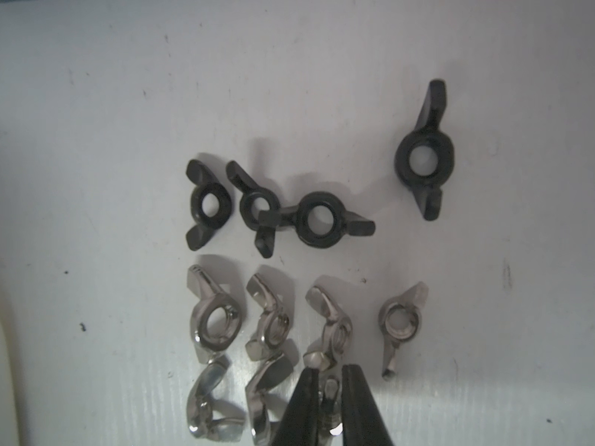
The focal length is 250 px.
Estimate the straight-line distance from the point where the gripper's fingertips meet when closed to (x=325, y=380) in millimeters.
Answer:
8

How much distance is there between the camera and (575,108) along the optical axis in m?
0.086

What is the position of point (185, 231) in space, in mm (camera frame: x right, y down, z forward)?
(-48, 4, 107)

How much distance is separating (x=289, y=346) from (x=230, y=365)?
0.091ft

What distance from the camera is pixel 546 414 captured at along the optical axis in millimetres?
91

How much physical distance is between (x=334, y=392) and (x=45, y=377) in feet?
0.446

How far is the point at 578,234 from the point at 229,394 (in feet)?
0.484

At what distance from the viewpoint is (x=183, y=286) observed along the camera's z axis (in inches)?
4.28

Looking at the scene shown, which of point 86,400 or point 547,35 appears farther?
point 86,400

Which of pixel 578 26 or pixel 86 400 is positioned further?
pixel 86 400

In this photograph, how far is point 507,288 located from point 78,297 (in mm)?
180

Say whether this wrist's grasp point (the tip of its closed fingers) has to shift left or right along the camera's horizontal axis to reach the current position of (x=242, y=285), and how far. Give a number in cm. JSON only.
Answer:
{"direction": "left", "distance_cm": 2.9}

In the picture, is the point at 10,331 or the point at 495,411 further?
the point at 10,331

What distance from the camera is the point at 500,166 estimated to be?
0.089 meters

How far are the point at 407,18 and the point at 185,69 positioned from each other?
0.087m

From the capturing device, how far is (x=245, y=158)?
10.2cm

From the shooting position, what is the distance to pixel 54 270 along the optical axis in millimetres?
116

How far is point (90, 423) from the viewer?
0.118 metres

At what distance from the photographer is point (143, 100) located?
107 mm

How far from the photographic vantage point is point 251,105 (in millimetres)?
101

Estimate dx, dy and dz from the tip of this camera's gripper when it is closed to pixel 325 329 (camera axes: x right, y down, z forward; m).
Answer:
(0.004, -0.014, 0.003)

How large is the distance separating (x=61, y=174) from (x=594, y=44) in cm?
21.1

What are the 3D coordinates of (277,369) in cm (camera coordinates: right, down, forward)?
(-0.8, 5.6, 10.1)

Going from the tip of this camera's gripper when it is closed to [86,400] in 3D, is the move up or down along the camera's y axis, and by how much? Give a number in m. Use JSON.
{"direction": "down", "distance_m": 0.025}

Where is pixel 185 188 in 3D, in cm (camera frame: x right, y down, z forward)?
(-4.7, -1.3, 10.6)
